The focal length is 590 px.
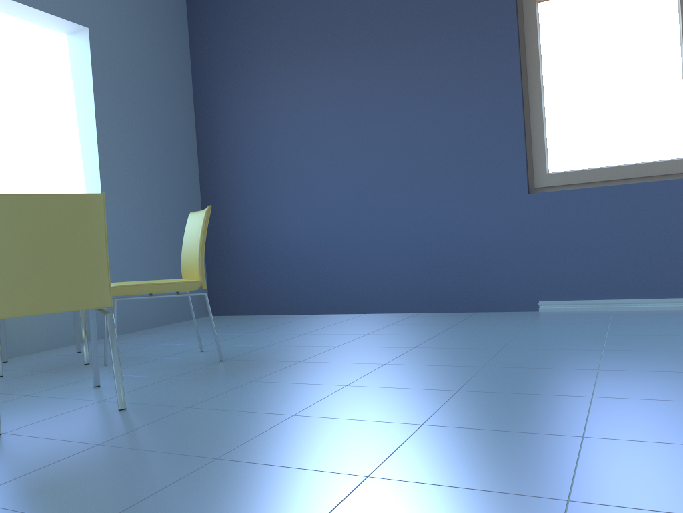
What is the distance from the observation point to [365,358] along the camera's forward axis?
249 centimetres

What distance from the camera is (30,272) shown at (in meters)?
1.79

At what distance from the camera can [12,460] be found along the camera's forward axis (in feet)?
4.86

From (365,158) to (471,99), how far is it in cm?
79

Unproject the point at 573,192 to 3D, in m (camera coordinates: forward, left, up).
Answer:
(3.46, -1.36, 0.38)

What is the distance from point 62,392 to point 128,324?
1732 millimetres

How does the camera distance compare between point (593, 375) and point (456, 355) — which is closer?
point (593, 375)

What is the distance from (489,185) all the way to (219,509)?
9.68 feet

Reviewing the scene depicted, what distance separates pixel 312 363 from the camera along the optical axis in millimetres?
2453

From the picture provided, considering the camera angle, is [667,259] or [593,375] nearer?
[593,375]

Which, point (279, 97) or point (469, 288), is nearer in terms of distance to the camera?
point (469, 288)

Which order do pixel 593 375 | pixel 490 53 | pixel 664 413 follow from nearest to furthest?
1. pixel 664 413
2. pixel 593 375
3. pixel 490 53

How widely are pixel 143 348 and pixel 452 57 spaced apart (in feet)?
8.37

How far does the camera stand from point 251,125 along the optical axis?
14.5 ft

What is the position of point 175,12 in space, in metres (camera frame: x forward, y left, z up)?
(4.52, 1.27, 1.86)

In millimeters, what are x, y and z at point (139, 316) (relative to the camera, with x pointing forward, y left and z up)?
(4026, 1373, -406)

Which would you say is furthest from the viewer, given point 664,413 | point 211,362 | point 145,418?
point 211,362

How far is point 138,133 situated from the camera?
13.5 ft

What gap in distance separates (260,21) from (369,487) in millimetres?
3914

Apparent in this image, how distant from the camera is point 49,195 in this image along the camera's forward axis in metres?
1.78

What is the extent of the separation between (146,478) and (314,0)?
12.0 feet

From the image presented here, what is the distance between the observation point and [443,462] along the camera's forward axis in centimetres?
127

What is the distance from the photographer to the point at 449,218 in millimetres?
3793
